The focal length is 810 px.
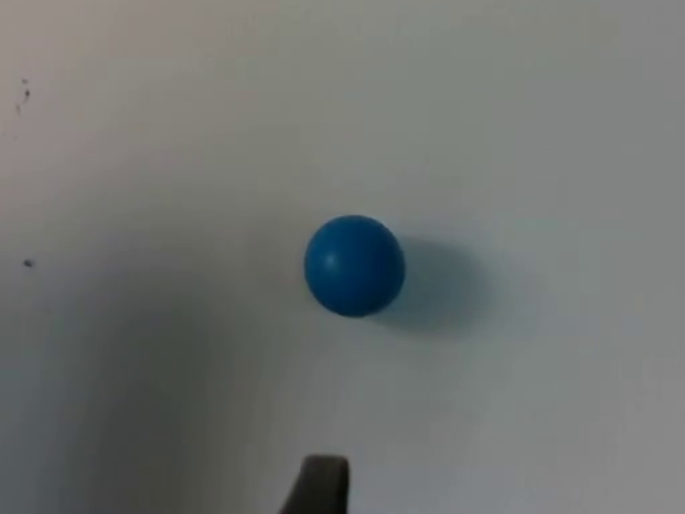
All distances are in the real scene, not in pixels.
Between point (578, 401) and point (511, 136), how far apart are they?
0.128 metres

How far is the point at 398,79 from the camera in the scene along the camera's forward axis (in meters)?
0.395

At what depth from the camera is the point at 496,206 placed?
38.6 centimetres

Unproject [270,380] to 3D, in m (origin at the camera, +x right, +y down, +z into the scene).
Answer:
(-0.032, 0.055, 0.362)

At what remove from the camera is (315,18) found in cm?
39.9

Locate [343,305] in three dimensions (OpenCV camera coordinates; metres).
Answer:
(0.001, 0.020, 0.338)

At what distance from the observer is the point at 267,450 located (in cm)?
35.5

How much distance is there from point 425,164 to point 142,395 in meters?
0.167

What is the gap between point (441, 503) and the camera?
35.6 cm

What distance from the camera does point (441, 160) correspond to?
1.274ft

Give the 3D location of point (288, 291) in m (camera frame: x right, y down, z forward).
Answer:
(-0.024, 0.016, 0.370)

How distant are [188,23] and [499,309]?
0.198 meters

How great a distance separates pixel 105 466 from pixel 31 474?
0.031m

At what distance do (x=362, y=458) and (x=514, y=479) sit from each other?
0.068 m

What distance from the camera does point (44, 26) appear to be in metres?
0.388

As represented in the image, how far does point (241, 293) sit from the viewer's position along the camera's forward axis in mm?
369

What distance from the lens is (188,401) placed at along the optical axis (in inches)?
14.07

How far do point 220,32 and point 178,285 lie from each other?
12.2 cm
